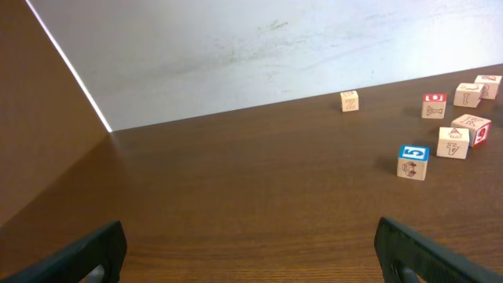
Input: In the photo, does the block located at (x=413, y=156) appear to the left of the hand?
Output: no
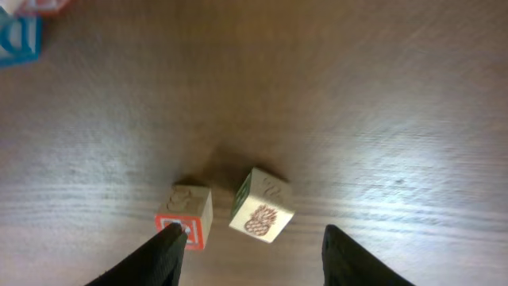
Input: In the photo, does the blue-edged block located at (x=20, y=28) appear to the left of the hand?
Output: yes
